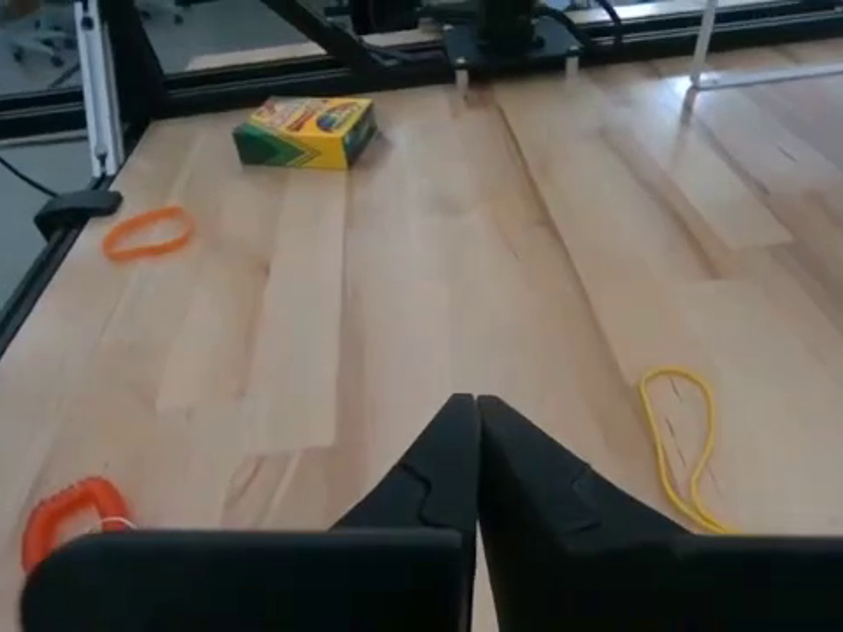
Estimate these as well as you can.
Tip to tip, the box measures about 0.111 m.
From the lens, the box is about 0.442 m away.
